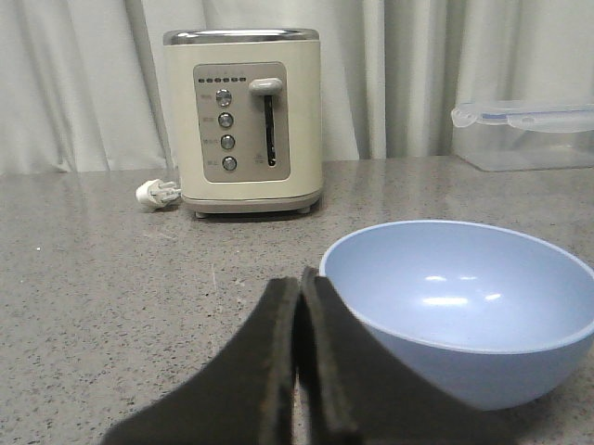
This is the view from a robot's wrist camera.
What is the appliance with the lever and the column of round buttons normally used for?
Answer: Toasting bread
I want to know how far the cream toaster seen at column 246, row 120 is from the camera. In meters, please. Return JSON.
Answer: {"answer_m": 0.421}
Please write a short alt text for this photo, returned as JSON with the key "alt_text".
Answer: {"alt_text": "A light blue bowl and a cream toaster on a speckled countertop, seen from behind a dark gripper"}
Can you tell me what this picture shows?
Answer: A cream toaster and a light blue bowl sit on a speckled countertop in front of a pale curtain, with a clear plastic container off to the right and dark gripper parts in the foreground.
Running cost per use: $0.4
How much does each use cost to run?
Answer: Each use costs $0.4 to run.
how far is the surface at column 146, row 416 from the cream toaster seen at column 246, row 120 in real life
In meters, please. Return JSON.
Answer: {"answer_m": 0.375}
